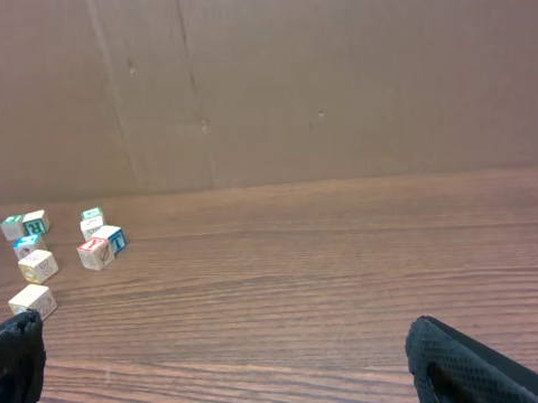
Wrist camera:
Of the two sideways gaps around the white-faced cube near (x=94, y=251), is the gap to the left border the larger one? no
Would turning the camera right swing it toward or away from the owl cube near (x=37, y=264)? away from
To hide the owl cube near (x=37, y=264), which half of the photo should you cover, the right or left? left
